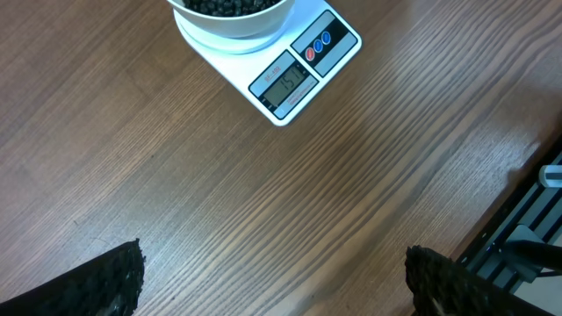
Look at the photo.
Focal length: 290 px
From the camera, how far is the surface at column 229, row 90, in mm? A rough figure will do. 349mm
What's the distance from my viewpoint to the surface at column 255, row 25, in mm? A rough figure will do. 272mm
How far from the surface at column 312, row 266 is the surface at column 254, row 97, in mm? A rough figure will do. 207mm
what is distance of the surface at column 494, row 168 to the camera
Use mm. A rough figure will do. 353mm
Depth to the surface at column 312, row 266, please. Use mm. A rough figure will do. 332mm
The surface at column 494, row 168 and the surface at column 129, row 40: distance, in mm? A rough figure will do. 481mm
